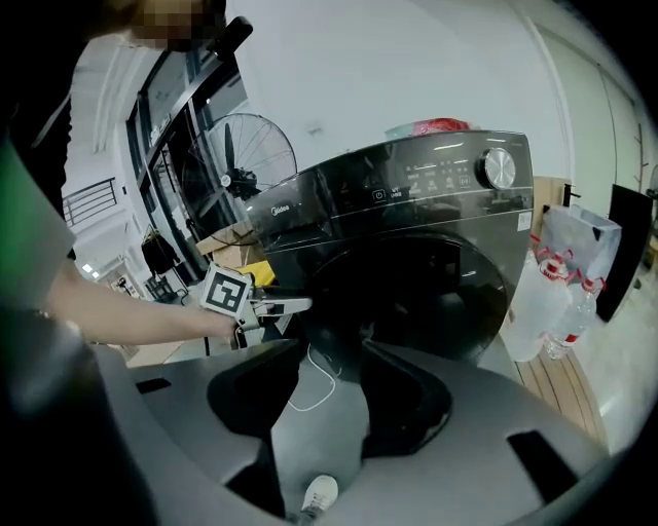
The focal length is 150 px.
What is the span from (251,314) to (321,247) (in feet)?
0.567

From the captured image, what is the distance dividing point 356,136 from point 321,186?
0.803 m

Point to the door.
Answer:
(412, 298)

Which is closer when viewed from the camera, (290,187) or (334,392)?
(290,187)

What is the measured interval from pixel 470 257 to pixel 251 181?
1003 mm

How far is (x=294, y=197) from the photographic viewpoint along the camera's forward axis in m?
0.263

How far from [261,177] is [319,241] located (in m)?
0.740

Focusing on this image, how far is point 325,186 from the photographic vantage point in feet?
0.773

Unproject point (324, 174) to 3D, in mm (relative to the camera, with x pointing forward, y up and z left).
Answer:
(227, 145, 10)

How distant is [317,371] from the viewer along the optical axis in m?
0.746

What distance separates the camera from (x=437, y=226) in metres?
0.212

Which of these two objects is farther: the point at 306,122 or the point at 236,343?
the point at 306,122

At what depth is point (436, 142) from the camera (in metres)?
0.158

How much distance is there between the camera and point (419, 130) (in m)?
0.276

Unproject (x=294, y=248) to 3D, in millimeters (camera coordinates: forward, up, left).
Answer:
(321, 36, 76)

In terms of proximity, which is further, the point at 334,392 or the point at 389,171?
the point at 334,392

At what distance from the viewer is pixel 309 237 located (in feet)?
0.964

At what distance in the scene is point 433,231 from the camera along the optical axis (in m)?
0.217
